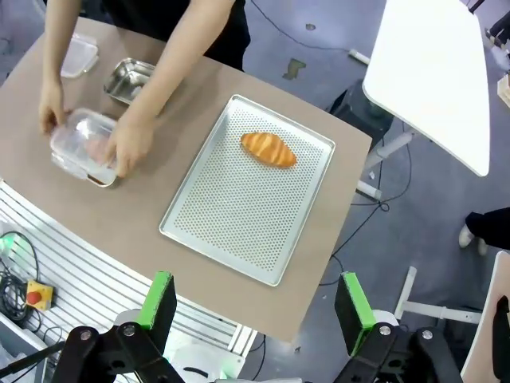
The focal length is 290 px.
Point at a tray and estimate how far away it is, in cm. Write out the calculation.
Location: (232, 207)
Edges: (216, 260), (285, 117)
Size in pixels = sqrt((285 - 216)**2 + (260 - 117)**2) = 159 px
Real size ~ 40.5 cm
Depth = focal length * real size / size in pixels = 290 * 40.5 / 159 = 73.9 cm
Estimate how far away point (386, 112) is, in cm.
131.1
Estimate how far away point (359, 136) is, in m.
0.774
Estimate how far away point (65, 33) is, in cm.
49.9
